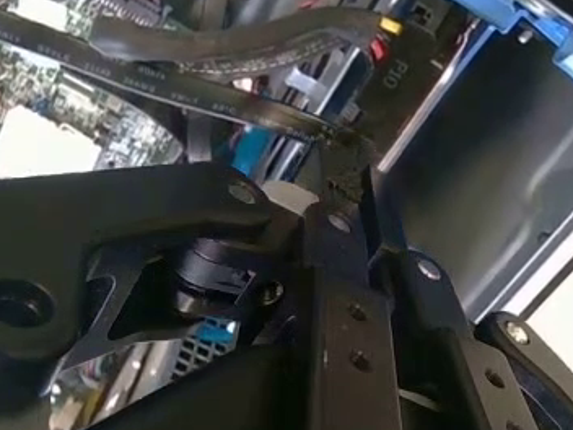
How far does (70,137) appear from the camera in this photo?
1.015 ft

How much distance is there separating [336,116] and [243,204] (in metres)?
0.065

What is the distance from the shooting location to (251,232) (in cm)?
11.0

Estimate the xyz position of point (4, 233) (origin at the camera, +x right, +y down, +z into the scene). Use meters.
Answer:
(-0.034, 0.002, 0.080)

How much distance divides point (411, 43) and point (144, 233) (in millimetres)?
81

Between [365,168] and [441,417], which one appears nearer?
[441,417]

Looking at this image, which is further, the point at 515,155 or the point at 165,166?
the point at 515,155

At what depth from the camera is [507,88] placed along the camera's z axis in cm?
23.6

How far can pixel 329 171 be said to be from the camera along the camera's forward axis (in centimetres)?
14.0

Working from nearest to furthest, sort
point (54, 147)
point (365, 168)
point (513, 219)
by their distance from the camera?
point (365, 168), point (513, 219), point (54, 147)

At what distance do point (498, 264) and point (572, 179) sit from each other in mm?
32

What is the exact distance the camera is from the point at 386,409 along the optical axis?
0.078m

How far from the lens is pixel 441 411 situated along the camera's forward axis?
8.9 centimetres

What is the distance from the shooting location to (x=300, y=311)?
0.309ft

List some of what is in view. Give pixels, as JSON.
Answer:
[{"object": "flat black disk wire", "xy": [210, 88]}]

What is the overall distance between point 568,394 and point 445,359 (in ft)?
0.082

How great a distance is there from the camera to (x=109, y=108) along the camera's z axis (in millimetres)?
306

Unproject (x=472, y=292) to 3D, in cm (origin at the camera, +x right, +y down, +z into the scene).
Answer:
(5.7, 2.4, 19.3)
